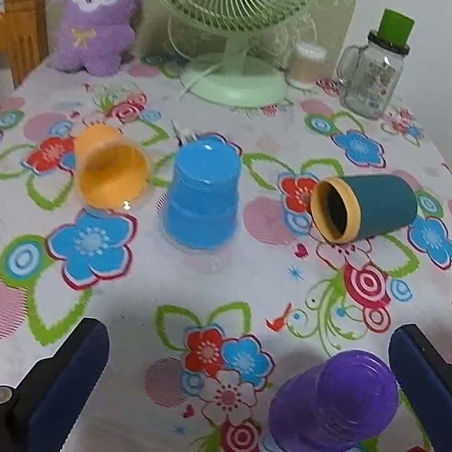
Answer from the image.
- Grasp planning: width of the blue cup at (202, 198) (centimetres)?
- 5.8 centimetres.
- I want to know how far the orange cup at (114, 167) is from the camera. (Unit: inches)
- 14.2 inches.
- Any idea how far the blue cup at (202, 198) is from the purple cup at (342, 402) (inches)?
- 6.9 inches.
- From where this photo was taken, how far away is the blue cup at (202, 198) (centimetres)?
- 26.9 centimetres.
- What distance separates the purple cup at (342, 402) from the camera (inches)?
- 6.5 inches.
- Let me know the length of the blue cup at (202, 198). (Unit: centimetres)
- 9.5 centimetres.
